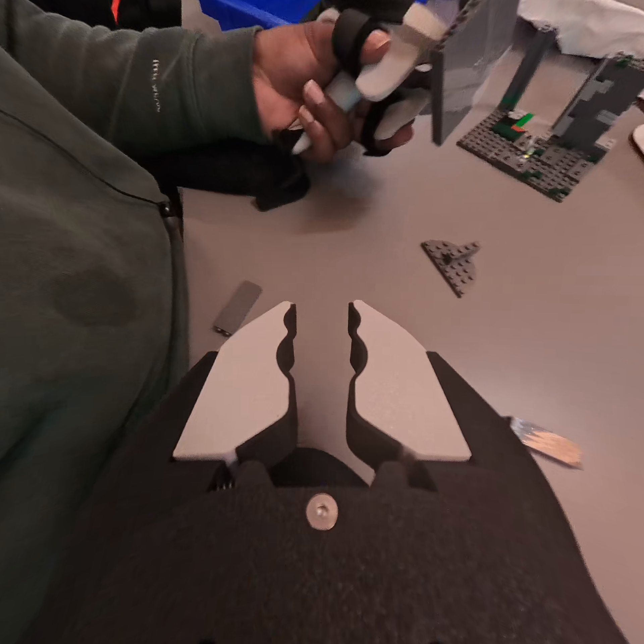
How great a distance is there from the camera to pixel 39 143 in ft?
0.519

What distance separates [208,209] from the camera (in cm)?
27.8

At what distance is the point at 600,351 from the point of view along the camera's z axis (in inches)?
8.62

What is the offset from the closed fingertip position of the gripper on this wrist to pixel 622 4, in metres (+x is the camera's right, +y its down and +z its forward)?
(0.351, -0.362, 0.172)

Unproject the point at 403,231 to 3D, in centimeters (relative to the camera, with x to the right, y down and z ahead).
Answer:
(8.0, -8.9, 26.7)

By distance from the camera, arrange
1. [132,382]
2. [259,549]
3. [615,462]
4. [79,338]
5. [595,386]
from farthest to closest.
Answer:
[595,386] → [615,462] → [132,382] → [79,338] → [259,549]

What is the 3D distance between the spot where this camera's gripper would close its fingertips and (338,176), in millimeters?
214

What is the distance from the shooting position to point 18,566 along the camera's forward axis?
0.401 feet

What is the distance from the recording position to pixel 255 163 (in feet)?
0.905

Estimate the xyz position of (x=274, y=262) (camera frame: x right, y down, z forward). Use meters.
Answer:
(-0.045, -0.056, 0.254)

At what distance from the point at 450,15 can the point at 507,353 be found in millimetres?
551

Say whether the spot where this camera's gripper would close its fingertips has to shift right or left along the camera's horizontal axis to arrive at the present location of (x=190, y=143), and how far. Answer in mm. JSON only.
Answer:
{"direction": "left", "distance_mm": 129}

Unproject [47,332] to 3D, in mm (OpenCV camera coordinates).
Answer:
(-131, 5, 129)

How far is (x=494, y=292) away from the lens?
0.240 m

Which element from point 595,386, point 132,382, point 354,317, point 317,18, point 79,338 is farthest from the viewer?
point 317,18

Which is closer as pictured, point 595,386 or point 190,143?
point 595,386

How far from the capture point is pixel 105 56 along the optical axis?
0.228 m

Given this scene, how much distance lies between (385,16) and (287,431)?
26.4 cm

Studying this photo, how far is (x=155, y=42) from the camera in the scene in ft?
0.734

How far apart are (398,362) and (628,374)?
0.248 m

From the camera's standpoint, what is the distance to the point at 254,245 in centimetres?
26.1

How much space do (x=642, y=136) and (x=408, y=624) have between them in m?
0.515

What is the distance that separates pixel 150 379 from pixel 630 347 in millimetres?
370

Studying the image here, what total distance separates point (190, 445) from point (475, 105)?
466 mm

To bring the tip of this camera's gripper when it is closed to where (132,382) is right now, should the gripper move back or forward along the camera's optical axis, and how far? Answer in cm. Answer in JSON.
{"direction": "forward", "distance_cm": 2.2}

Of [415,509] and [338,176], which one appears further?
[338,176]

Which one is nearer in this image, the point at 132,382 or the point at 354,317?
the point at 354,317
